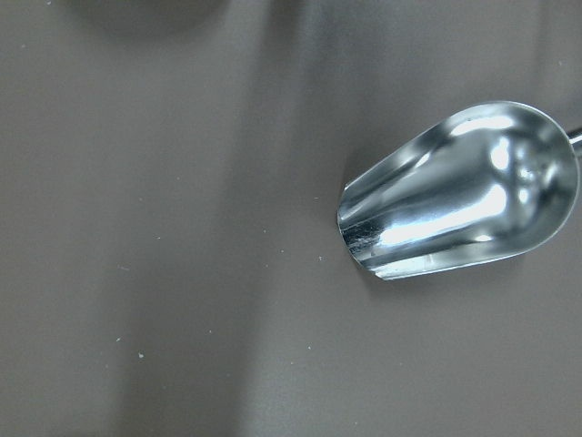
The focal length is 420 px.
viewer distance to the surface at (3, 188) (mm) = 297
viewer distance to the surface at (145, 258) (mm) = 295
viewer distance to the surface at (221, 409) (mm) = 290
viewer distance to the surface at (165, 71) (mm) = 300
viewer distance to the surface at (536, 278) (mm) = 293
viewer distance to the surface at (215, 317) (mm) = 293
